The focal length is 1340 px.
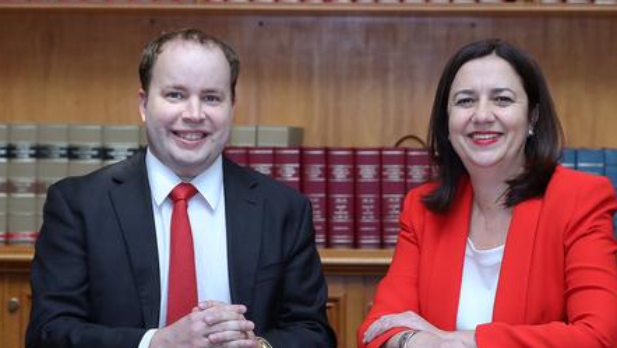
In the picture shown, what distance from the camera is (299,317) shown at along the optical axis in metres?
2.63

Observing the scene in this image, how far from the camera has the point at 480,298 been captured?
2578 millimetres

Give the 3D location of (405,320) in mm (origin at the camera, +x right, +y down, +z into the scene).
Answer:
(174, 263, 2399)

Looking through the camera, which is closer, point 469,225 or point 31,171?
point 469,225

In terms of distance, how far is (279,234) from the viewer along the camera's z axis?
2.66 meters

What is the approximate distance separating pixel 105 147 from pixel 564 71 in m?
1.42

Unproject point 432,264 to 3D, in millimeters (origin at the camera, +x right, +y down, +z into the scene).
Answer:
(242, 178, 2615)

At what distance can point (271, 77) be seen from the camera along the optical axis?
13.7 feet

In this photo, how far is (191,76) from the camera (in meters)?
2.60

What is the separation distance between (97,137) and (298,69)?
687mm

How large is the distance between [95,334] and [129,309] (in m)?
0.14

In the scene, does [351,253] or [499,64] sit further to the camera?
[351,253]

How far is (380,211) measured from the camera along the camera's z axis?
151 inches

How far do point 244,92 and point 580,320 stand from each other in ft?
6.70

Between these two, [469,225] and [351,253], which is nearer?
[469,225]

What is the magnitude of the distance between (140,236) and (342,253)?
4.15 feet

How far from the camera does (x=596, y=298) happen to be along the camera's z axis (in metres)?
2.34

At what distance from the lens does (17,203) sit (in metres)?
3.88

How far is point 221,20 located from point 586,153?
3.94 ft

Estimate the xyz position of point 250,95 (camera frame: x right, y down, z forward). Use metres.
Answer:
(-0.18, -0.24, 4.17)

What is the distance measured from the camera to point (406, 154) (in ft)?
12.6
